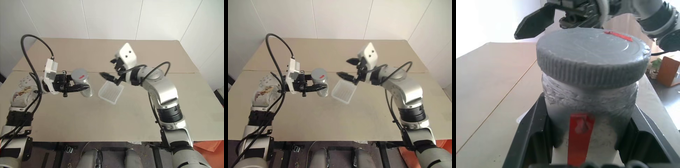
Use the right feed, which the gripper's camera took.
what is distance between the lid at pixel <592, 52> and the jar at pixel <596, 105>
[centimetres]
2.1 cm
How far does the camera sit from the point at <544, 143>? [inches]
2.4 in
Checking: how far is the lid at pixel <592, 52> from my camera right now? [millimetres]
55 mm
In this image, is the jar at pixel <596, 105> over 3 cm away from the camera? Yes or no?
Yes
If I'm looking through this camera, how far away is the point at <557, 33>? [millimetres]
69 mm
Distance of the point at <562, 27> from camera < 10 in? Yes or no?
Yes
